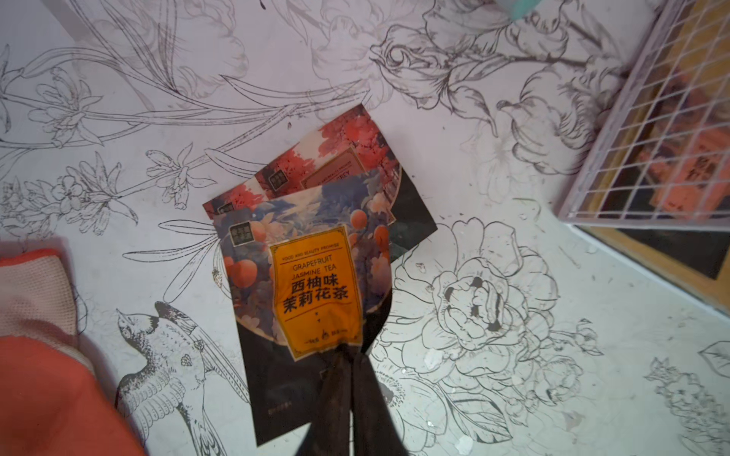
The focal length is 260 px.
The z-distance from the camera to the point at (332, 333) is 9.7 centimeters.
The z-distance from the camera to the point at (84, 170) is 16.2 centimeters.
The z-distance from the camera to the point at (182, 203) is 16.2 centimeters.
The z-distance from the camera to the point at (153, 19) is 16.0 centimeters.
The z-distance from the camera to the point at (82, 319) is 16.4 centimeters.
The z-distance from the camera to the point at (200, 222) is 16.3 centimeters.
